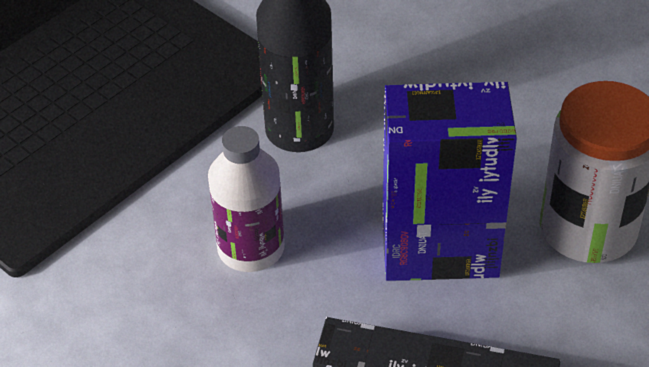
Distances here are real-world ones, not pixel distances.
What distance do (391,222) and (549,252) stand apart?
0.164 meters

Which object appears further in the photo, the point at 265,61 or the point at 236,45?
the point at 236,45

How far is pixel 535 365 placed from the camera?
1047 millimetres

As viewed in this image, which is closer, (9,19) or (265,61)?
(265,61)

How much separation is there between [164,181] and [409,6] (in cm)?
33.4

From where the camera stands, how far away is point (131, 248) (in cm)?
118.0

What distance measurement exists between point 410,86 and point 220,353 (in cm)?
27.1

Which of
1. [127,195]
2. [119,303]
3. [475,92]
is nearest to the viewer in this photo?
[475,92]

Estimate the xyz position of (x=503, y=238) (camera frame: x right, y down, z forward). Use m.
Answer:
(0.148, 0.045, 1.109)

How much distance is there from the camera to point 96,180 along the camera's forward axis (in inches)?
47.96

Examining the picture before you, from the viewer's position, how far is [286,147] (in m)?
1.251

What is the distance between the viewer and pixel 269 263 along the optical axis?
116.0 centimetres

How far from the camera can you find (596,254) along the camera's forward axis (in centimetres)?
114.3

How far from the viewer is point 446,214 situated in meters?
1.084

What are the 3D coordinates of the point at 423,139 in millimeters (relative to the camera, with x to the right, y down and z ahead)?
(75, -34, 1019)

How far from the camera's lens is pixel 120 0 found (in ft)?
4.534

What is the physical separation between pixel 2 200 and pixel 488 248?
437 mm
